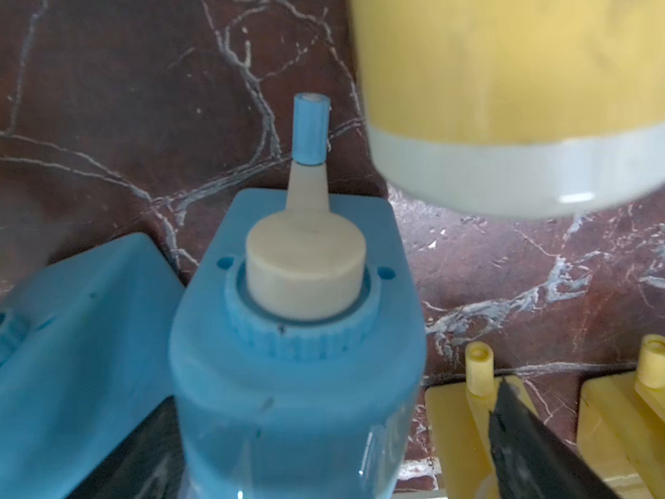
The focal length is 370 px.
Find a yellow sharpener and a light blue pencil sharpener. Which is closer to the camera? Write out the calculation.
Yellow sharpener: pixel (663, 444), depth ≈ 14.5 cm
Light blue pencil sharpener: pixel (300, 331), depth ≈ 6.9 cm
Compare the depths: 6.9 < 14.5
Closer: light blue pencil sharpener
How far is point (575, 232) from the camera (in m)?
0.146
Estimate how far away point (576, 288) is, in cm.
15.8
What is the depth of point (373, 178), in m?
0.135
